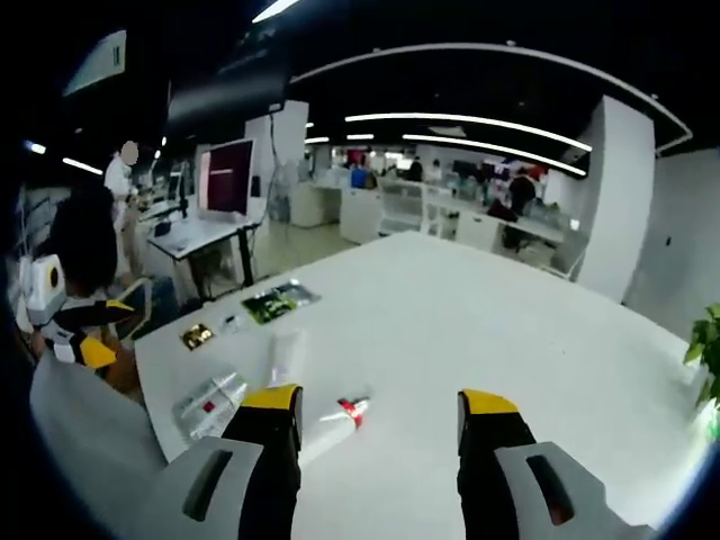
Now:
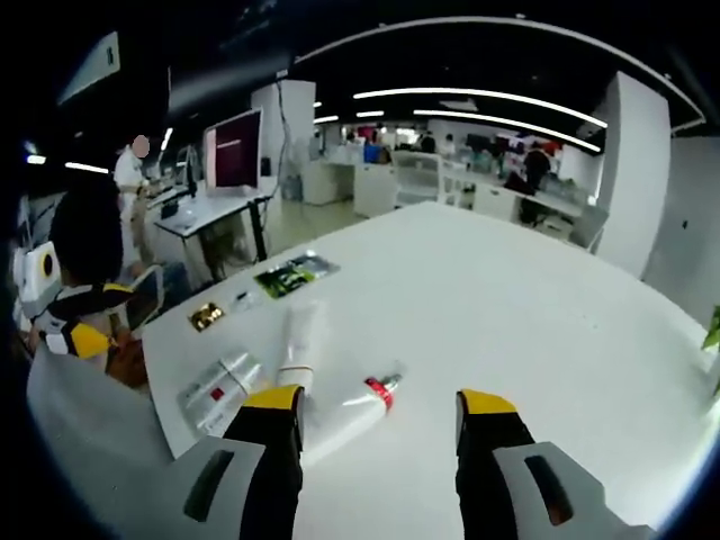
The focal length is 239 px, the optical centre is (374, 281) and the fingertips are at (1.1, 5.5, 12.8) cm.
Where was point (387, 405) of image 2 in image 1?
[357, 423]
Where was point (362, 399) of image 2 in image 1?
[336, 416]
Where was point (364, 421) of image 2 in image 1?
[335, 436]
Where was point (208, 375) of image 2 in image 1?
[200, 390]
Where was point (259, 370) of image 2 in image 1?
[246, 389]
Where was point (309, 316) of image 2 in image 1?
[292, 343]
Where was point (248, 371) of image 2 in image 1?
[236, 389]
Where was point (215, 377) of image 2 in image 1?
[206, 392]
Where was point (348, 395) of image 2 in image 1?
[325, 411]
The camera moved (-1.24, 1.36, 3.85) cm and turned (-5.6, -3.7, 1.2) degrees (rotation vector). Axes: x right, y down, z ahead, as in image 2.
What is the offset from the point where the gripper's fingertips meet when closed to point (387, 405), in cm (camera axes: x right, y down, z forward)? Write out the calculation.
In image 1: (357, 423)
Lens distortion: too large to triangulate
Estimated depth ≈ 22.4 cm
Right of the camera ≈ 1.4 cm
Down from the camera ≈ 12.9 cm
From the fingertips = (right, down, depth) - fingertips = (1.4, 12.9, 22.4) - (1.1, 5.5, 12.8) = (0.3, 7.4, 9.6) cm
Between the fingers? no
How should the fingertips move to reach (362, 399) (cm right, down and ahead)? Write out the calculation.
In image 1: (336, 416)
Lens distortion: too large to triangulate
Estimated depth ≈ 21.4 cm
Right of the camera ≈ -1.1 cm
Down from the camera ≈ 11.6 cm
From the fingertips = (right, down, depth) - fingertips = (-1.1, 11.6, 21.4) - (1.1, 5.5, 12.8) = (-2.2, 6.1, 8.6) cm
Between the fingers? no
